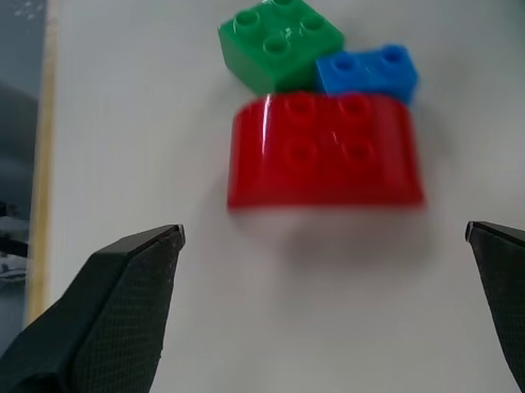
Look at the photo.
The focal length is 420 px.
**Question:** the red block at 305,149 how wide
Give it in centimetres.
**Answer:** about 3.5 cm

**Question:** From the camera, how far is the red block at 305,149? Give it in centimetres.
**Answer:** about 12.8 cm

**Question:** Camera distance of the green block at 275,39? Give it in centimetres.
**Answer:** about 14.7 cm

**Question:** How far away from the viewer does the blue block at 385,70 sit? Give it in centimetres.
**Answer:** about 14.2 cm

